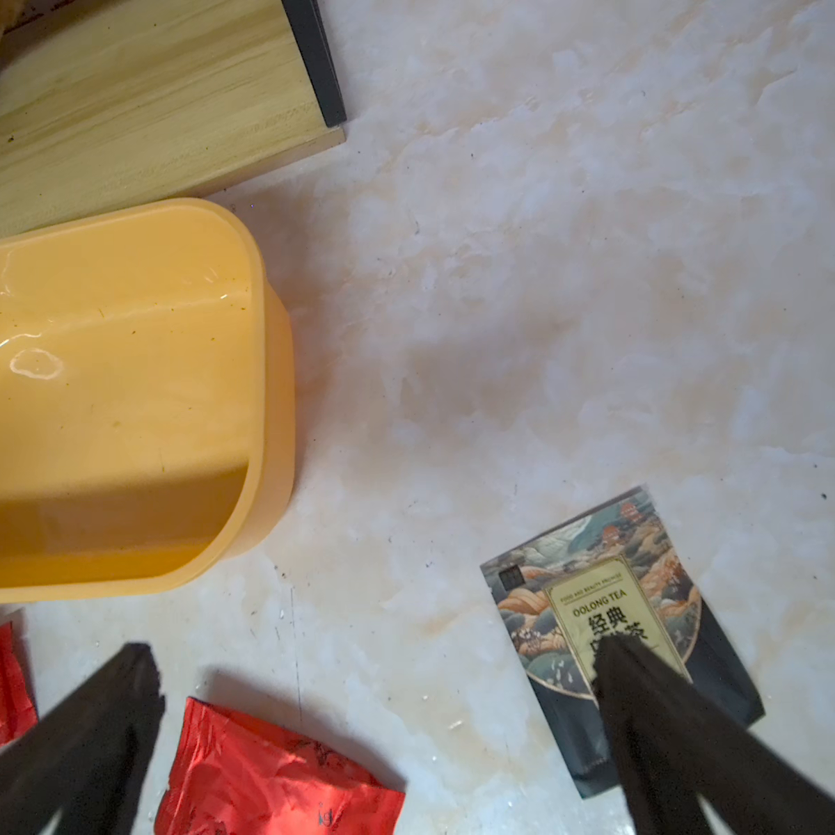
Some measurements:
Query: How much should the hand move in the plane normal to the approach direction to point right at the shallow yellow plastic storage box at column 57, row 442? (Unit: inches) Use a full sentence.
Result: The gripper should go 7.7 in to the left and 2.2 in down.
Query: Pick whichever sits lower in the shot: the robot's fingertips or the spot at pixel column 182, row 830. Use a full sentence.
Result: The spot at pixel column 182, row 830 is lower in the shot.
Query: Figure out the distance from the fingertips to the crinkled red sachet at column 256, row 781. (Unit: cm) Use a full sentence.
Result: The separation between the fingertips and the crinkled red sachet at column 256, row 781 measures 15.7 cm.
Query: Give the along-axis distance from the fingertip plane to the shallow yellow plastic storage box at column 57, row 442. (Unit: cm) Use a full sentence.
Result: In the gripper's forward direction, the gap from the tips to the shallow yellow plastic storage box at column 57, row 442 measures 18.5 cm.
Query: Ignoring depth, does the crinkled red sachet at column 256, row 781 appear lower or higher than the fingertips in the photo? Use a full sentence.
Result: In the photo, the crinkled red sachet at column 256, row 781 appears lower than the fingertips.
